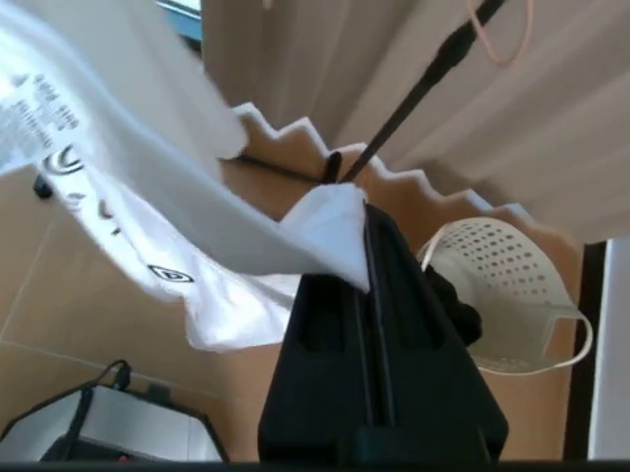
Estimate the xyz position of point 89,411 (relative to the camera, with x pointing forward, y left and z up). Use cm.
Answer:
(90.7, 47.6, -37.2)

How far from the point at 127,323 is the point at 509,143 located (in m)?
1.143

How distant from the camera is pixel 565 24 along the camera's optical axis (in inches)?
28.53

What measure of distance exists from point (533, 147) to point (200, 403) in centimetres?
113.4

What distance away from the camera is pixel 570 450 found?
137.8 cm

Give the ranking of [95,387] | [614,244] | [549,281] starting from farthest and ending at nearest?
[614,244] > [549,281] > [95,387]

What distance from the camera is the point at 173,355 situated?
4.002ft

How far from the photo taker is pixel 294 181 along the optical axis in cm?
138.5

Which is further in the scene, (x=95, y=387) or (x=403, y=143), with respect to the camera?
(x=403, y=143)

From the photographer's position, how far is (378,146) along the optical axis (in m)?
0.833

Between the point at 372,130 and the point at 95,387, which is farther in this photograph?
the point at 372,130

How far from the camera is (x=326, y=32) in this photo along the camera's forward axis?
0.924 m

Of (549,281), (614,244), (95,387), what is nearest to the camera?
(95,387)

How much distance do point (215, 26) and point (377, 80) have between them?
1.255 feet

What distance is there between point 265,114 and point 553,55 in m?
0.789

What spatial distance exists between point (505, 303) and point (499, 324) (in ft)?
0.236

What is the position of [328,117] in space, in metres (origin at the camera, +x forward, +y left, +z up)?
(1.252, -0.042, 0.347)

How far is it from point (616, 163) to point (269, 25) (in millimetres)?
908

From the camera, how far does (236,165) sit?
4.423 ft

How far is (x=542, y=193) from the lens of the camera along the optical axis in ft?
4.329

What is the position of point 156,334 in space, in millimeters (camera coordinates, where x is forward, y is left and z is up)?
(1221, 449, -282)

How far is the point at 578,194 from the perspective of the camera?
1250 millimetres
